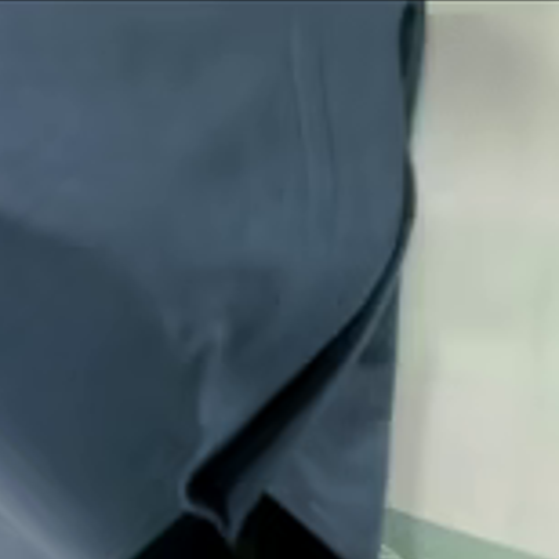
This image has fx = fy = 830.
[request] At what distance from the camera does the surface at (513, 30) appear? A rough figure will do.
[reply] About 154 mm
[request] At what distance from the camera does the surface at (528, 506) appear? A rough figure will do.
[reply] About 202 mm
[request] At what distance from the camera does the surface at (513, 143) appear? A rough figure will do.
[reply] About 163 mm
